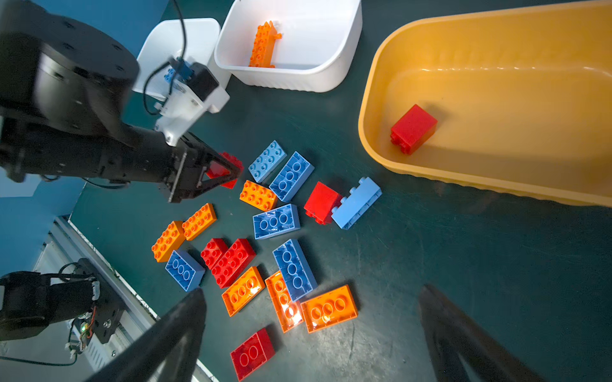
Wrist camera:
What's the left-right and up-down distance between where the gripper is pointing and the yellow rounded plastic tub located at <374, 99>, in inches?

3 inches right and 2 inches up.

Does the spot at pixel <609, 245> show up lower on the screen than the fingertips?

No.

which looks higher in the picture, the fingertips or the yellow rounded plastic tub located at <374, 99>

The yellow rounded plastic tub located at <374, 99>.

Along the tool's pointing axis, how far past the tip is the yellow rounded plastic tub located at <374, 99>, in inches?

Roughly 8 inches.

